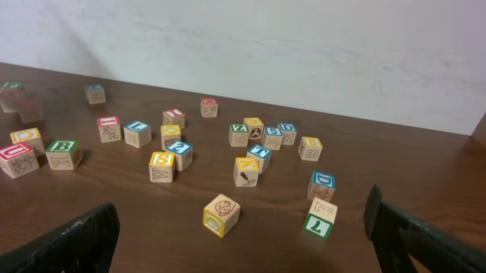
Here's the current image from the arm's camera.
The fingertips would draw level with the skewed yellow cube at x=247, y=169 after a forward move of 217 mm.
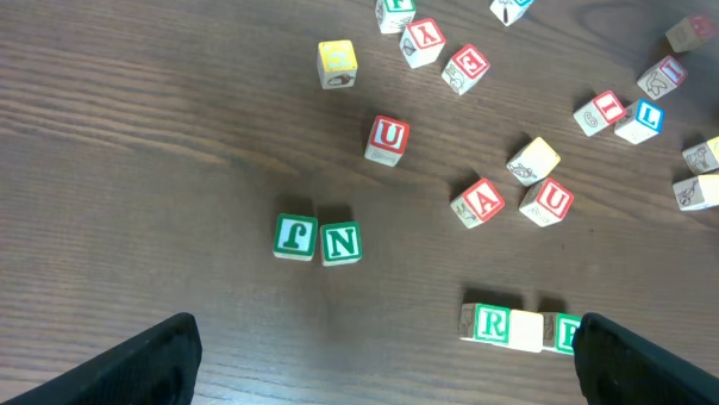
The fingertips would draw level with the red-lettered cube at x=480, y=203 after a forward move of 226 mm.
